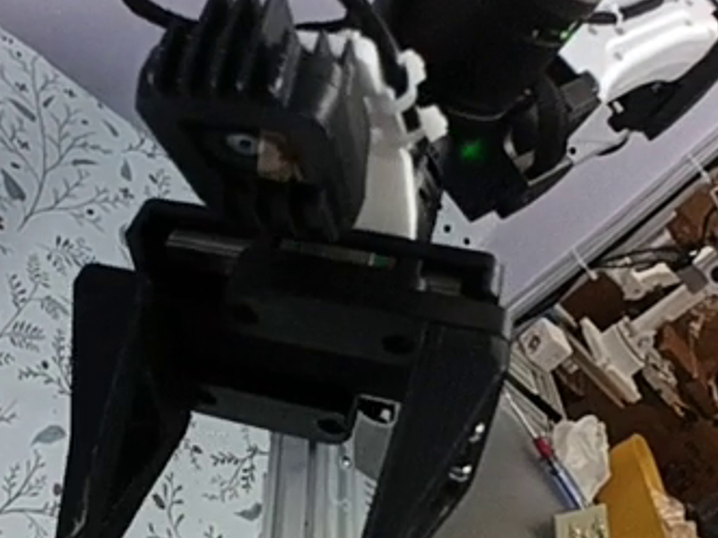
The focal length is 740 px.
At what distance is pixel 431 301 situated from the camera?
0.582 feet

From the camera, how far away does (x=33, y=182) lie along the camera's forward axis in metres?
0.526

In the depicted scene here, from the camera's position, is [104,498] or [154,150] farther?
[154,150]

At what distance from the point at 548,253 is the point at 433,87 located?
2.243ft

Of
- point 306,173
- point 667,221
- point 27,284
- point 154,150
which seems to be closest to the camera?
point 306,173

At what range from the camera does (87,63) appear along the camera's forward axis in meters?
0.717

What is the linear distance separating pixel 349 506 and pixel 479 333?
42.2 centimetres

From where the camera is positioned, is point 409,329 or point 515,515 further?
point 515,515

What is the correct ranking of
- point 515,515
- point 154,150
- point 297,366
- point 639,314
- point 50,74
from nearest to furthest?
point 297,366 < point 50,74 < point 154,150 < point 515,515 < point 639,314

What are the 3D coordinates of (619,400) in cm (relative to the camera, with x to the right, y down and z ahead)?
(53.2, 26.0, 142.2)

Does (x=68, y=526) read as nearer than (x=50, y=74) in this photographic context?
Yes

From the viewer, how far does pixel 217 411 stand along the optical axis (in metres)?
0.221

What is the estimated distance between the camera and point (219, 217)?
0.184 m

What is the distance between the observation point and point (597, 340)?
144.4 cm

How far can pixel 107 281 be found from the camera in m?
0.177

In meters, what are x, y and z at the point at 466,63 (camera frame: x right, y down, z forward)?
(0.032, -0.060, 0.211)

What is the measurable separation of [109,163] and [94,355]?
499 millimetres

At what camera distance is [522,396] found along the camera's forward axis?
3.391 feet

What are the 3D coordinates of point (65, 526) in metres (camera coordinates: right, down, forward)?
(-0.066, 0.059, 0.152)

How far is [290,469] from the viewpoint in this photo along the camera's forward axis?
534 mm

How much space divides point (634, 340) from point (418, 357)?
1.378 meters

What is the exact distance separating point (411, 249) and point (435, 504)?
0.064 metres

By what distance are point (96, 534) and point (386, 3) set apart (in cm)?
17.5
